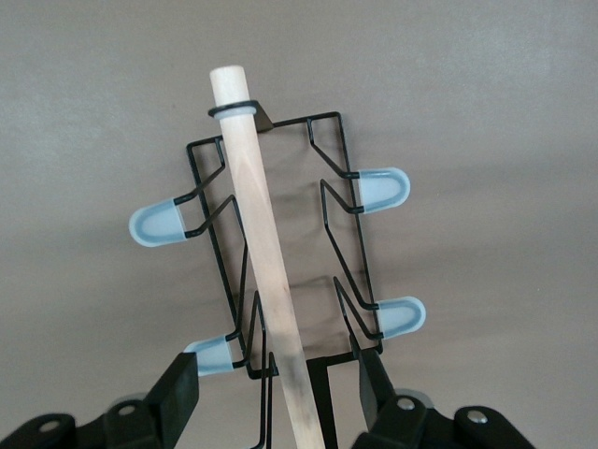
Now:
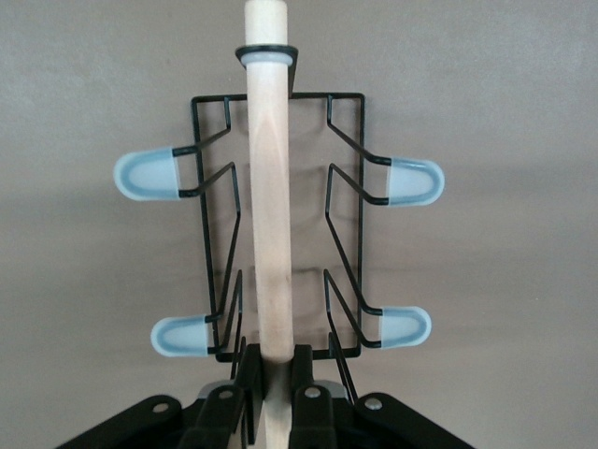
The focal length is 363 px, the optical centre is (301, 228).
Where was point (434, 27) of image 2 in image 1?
[411, 49]
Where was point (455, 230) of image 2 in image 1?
[452, 232]
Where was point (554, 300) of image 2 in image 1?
[555, 289]
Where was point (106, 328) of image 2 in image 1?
[135, 354]
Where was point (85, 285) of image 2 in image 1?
[114, 315]
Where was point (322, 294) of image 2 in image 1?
[336, 299]
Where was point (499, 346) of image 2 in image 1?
[508, 338]
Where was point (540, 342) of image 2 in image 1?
[547, 331]
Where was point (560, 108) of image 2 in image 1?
[536, 109]
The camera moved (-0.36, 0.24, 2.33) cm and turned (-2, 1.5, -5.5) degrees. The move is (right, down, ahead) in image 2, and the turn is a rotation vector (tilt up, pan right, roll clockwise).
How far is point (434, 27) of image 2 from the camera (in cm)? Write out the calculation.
Match in image 1: (411, 49)
Lens distortion: small
With the camera's turn undone = (411, 49) rotated by (2, -1.5, 5.5) degrees = (420, 46)
Disparity in y = 46 - 27 = 19 px
Pixels from centre = 46 - 228 = -182 px
Depth = (focal length × move down - pixels from centre × move ahead) / disparity = (363 × 0.24 - (-182) × 2.33) / 19 = (87.12 - (-424.06)) / 19 = 511.18 / 19 = 26.9 cm
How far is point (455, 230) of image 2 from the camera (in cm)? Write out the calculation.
Match in image 1: (452, 232)
Lens distortion: small
With the camera's turn undone = (452, 232) rotated by (2, -1.5, 5.5) degrees = (440, 233)
Disparity in x = 440 - 455 = -15 px
Pixels from centre = 440 - 301 = 139 px
Depth = (focal length × move right - pixels from centre × move ahead) / disparity = (363 × (-0.36) - 139 × 2.33) / (-15) = (-130.68 - 323.87) / (-15) = -454.55 / (-15) = 30.3 cm
